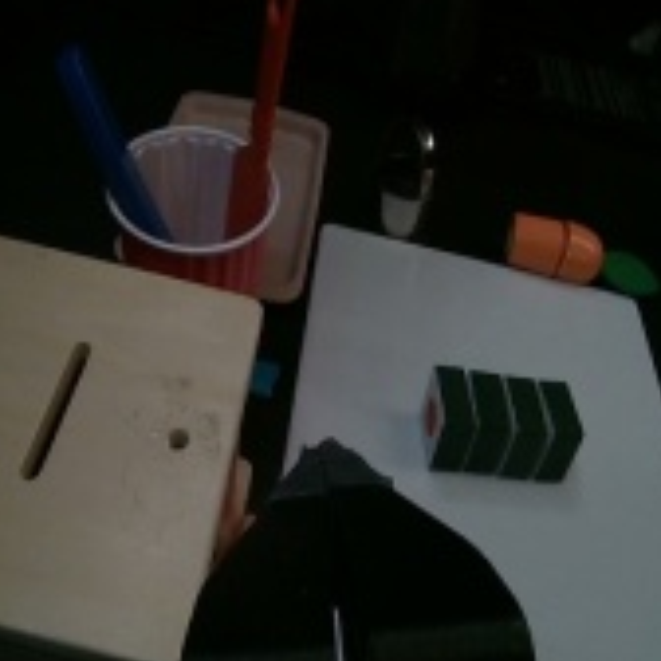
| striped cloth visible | N. |
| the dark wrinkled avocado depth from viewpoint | Can't see any dark wrinkled avocado. |
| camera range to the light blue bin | No light blue bin in view. |
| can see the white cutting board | Y. |
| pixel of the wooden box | column 41, row 462 |
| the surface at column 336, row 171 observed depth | 55.7 centimetres. |
